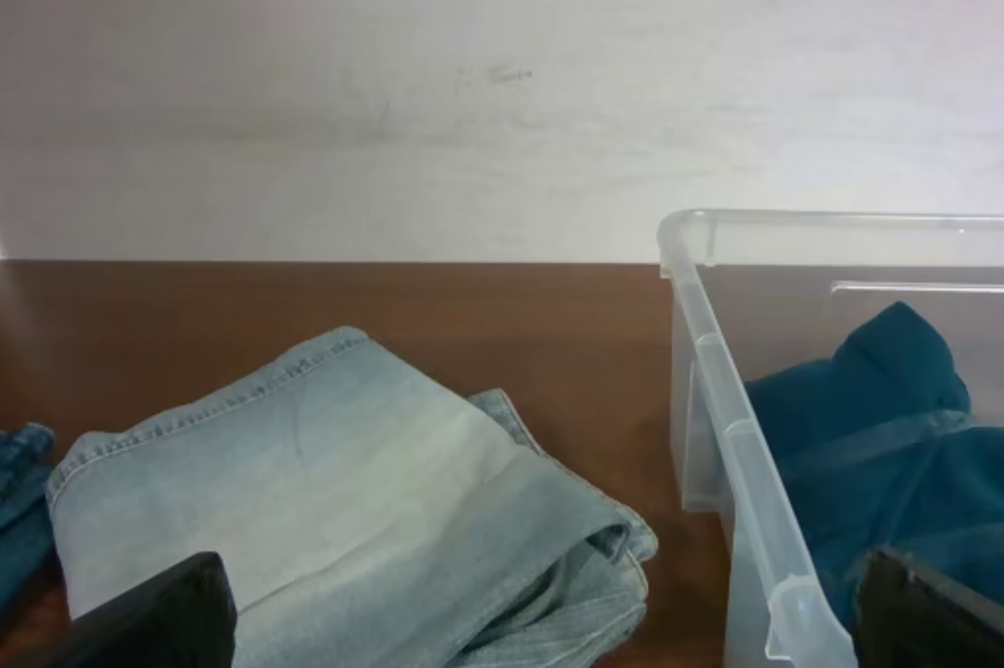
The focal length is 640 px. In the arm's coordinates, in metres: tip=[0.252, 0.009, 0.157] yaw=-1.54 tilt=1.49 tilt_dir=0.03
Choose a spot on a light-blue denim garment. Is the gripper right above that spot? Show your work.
Light-blue denim garment: at (439, 589)
Going straight down, the gripper lands: below the picture
Offset right in the picture ≈ -0.040 m
Offset up in the picture ≈ 0.099 m
Picture right, in the arm's axes = (cos(yaw), sin(yaw)) = (cos(-1.54), sin(-1.54)) = (0.031, -1.000)
Picture up, in the arm's axes = (-sin(yaw), cos(yaw)) = (1.000, 0.031)
Move = offset right × picture right + offset up × picture up = -0.040 × (0.031, -1.000) + 0.099 × (1.000, 0.031) = (0.098, 0.043) m
Goal = tip + move = (0.252, 0.009) + (0.098, 0.043) = (0.350, 0.052) m
Length of the move = √(0.098² + 0.043²) = 0.107 m
Lined up (within 0.02 m)? 0.107 ≥ 0.02, so no
